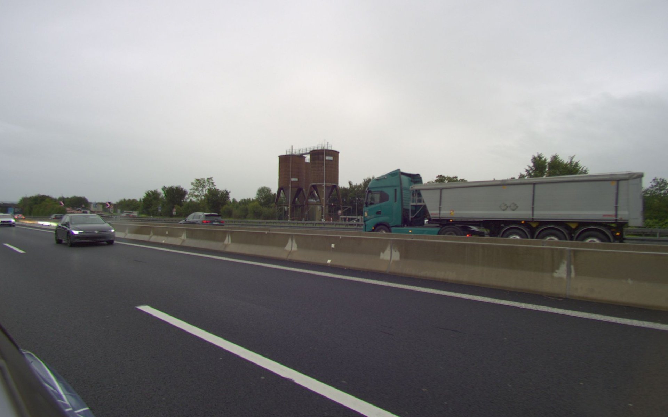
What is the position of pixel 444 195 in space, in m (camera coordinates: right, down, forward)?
(6.12, -0.60, 18.40)

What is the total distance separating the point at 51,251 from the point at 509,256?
643 inches

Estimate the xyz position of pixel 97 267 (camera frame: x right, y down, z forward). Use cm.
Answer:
(-645, 162, 967)

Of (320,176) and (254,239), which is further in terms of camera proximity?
(320,176)

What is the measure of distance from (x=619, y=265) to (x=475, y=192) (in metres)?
10.4

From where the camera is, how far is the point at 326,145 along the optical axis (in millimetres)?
72738

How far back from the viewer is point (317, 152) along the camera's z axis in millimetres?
71425

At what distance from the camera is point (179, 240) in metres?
15.2

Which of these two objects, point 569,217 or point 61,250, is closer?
point 569,217

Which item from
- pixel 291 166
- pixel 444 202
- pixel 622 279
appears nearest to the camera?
pixel 622 279

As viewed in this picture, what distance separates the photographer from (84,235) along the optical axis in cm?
1654

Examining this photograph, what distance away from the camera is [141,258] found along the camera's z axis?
1147cm

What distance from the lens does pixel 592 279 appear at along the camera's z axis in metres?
5.67

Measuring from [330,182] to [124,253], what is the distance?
59.4 metres

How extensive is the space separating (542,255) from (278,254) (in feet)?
23.1

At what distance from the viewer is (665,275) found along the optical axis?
510cm

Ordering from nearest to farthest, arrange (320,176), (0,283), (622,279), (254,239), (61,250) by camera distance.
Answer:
1. (622,279)
2. (0,283)
3. (254,239)
4. (61,250)
5. (320,176)

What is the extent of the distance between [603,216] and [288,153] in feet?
233

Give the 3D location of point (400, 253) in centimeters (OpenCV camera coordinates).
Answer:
(167, 104, 806)

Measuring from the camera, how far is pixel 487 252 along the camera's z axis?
6.76m

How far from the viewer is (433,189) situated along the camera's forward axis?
55.4 ft

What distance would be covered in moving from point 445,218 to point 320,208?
55.3 meters

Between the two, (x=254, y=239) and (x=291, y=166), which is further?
(x=291, y=166)
